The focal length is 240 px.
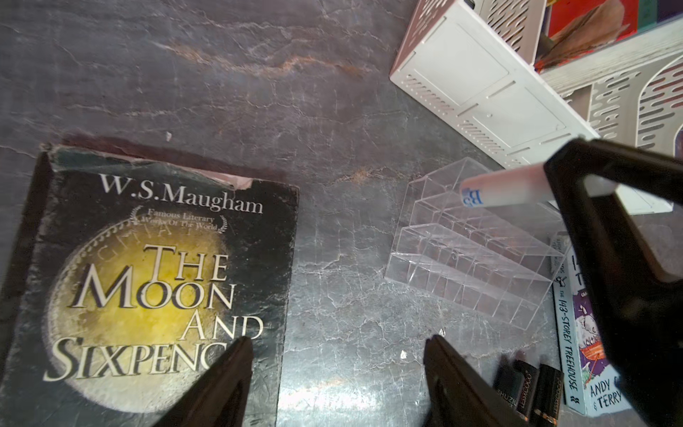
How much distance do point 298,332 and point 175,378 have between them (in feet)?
0.268

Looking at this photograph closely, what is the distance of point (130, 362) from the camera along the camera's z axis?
5.45 inches

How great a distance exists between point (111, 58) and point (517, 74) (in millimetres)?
306

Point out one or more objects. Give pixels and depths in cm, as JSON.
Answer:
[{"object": "maugham book", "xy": [148, 277], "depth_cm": 14.6}, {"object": "white lipstick", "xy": [506, 189], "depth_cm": 12.9}, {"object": "organizer", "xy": [461, 273], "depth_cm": 25.6}]

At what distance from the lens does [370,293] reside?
21.8cm

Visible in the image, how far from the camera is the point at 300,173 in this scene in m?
0.206

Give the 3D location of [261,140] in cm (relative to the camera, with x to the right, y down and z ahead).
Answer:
(-6.4, -5.5, 19.8)

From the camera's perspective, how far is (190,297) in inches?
5.98

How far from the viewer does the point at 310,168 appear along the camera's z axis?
210mm

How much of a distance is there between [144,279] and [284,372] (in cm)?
11.5

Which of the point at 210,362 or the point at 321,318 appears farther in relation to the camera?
the point at 321,318

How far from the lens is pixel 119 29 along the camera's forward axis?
170mm

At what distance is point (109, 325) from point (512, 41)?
37.6 cm

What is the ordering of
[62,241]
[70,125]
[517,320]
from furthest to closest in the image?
[517,320], [70,125], [62,241]

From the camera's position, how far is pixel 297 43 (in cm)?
21.8

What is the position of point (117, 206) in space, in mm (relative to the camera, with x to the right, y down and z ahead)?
(-133, -3, 144)

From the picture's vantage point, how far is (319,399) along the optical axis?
0.628 ft

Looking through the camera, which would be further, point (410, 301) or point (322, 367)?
point (410, 301)
